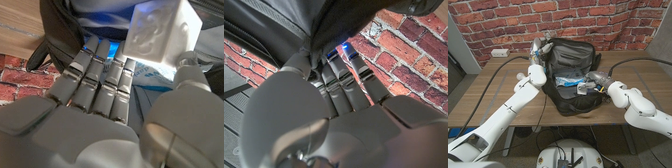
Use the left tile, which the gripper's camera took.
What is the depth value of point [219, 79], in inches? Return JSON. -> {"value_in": 10.7}
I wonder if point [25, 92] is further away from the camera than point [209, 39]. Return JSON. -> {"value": true}
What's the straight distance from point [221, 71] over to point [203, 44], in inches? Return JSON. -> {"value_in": 4.7}
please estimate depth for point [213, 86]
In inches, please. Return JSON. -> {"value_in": 11.4}
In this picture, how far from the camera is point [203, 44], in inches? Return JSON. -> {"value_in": 7.4}
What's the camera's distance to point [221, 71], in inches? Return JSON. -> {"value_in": 10.3}
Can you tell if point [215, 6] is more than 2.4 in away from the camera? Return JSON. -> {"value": true}
